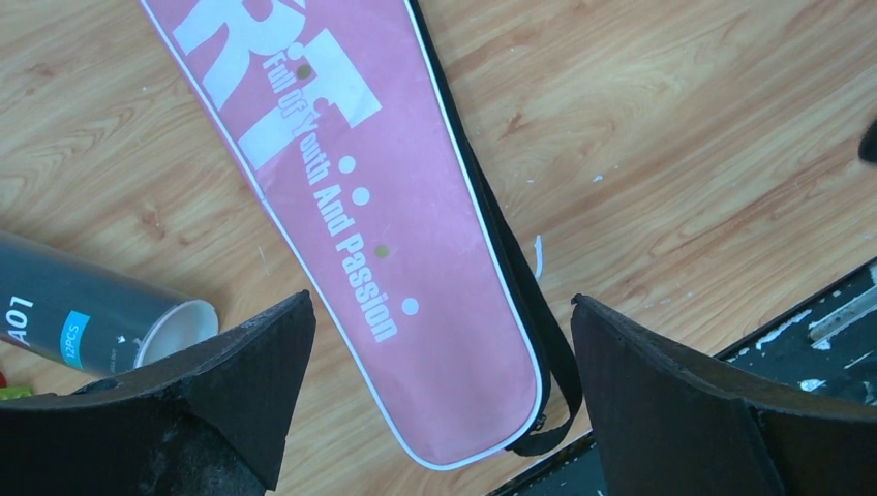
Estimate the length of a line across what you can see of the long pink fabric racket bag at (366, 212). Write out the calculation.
True span ≈ 13.4 cm
Edges: (295, 255), (472, 151)
Apparent span = √((472 − 295)² + (255 − 151)²) = 205 px
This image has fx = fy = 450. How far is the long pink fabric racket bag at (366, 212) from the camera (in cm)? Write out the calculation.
Distance = focal length × true span / apparent span = 450 × 13.4 / 205 = 29.4 cm
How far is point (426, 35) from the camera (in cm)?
31.0
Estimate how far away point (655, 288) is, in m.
0.292
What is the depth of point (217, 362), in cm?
8.8
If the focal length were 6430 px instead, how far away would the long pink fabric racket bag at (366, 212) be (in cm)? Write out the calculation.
Distance = focal length × true span / apparent span = 6430 × 13.4 / 205 = 420.3 cm
